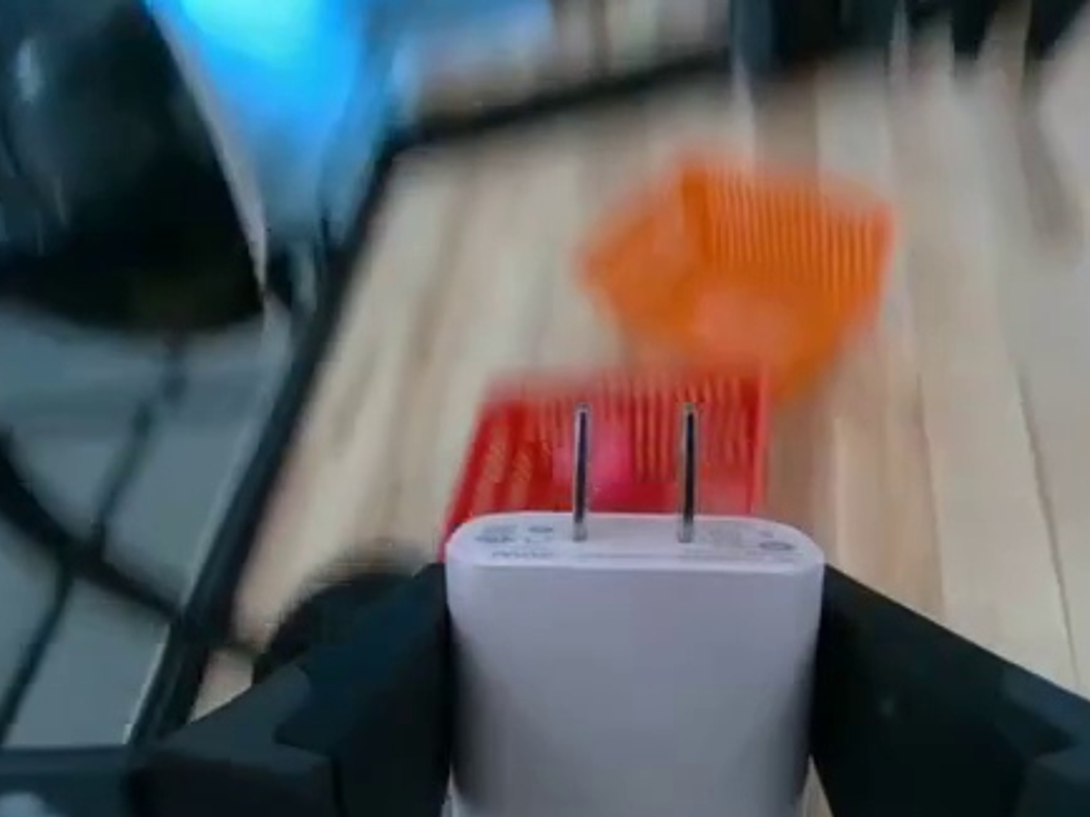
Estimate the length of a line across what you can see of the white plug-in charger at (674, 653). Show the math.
Real size: about 3.9 cm
Edges: (453, 653), (814, 653)
Size in the image = 814 - 453 = 361 px
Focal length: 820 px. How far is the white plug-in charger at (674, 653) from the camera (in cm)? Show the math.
Depth = focal length * real size / size in the image = 820 * 3.9 / 361 = 8.9 cm
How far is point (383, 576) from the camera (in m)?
0.437
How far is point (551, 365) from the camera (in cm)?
52.3
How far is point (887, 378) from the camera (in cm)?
42.8
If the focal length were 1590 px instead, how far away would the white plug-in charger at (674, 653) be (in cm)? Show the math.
Depth = focal length * real size / size in the image = 1590 * 3.9 / 361 = 17.2 cm
